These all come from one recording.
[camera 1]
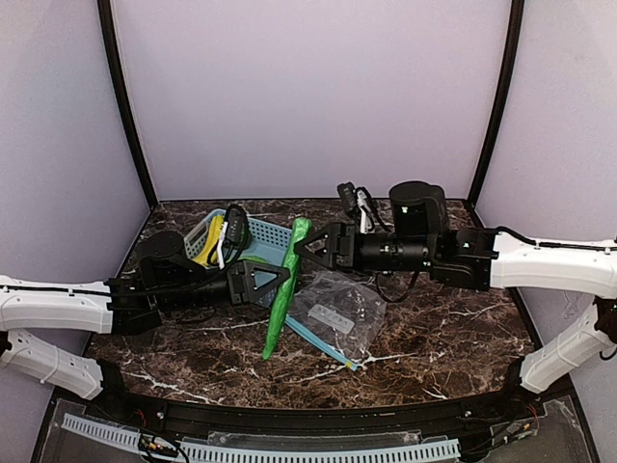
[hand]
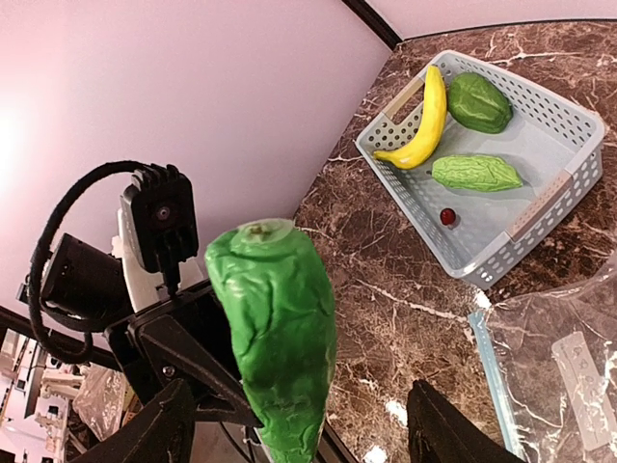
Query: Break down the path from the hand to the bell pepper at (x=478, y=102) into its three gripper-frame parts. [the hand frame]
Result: right 0.228 metres, up 0.082 metres, forward 0.335 metres
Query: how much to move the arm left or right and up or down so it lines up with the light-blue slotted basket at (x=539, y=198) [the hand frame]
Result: right 0.202 metres, up 0.015 metres
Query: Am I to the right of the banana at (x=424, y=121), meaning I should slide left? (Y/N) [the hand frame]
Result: N
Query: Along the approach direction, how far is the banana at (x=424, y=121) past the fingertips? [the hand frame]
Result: approx. 0.364 metres
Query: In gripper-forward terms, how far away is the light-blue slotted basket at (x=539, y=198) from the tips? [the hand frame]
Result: approx. 0.157 metres
